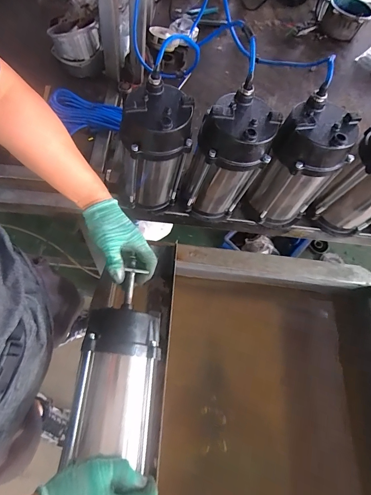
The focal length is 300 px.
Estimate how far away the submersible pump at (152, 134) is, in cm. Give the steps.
Edge pixels: (157, 73), (147, 210)
Physical size ≈ 26.9 cm
Size in pixels = sqrt((157 - 147)^2 + (210 - 73)^2) = 137 px
Distance = focal length * physical size / size in pixels = 300 * 26.9 / 137 = 58.9 cm
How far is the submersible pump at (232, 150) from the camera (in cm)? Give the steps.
Edge pixels: (248, 79), (202, 217)
Physical size ≈ 28.4 cm
Size in pixels = sqrt((248 - 202)^2 + (217 - 79)^2) = 145 px
Distance = focal length * physical size / size in pixels = 300 * 28.4 / 145 = 58.8 cm
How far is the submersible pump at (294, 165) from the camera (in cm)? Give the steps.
Edge pixels: (339, 107), (259, 222)
Physical size ≈ 27.7 cm
Size in pixels = sqrt((339 - 259)^2 + (222 - 107)^2) = 140 px
Distance = focal length * physical size / size in pixels = 300 * 27.7 / 140 = 59.4 cm
